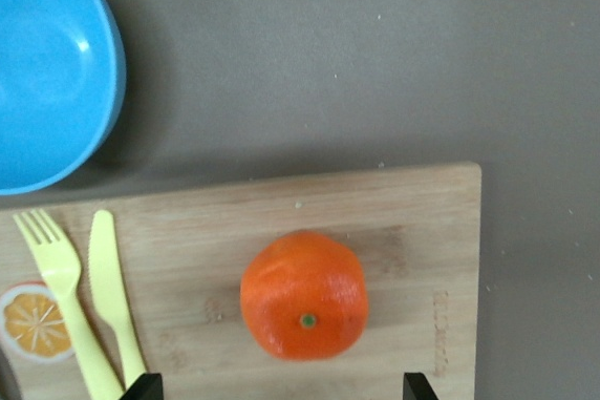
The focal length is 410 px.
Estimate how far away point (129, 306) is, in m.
0.267
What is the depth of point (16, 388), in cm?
29.4
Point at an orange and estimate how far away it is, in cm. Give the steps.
Position in the image: (304, 304)
Edge pixels: (304, 231), (304, 359)
Apparent size = 359 - 231 = 128 px
Real size: about 7.1 cm
Distance = focal length * real size / apparent size = 410 * 7.1 / 128 = 22.7 cm
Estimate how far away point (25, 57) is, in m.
0.222
